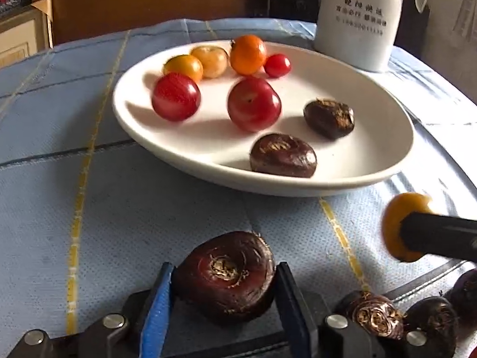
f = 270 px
the dark brown wrinkled round fruit at pixel (224, 278) width estimate = 4.0 cm
the dark brown wrinkled round fruit at pixel (224, 278) vs the white plate at pixel (207, 147) nearer camera = the dark brown wrinkled round fruit
the dark chestnut at pixel (330, 119) distance to camera = 19.3 cm
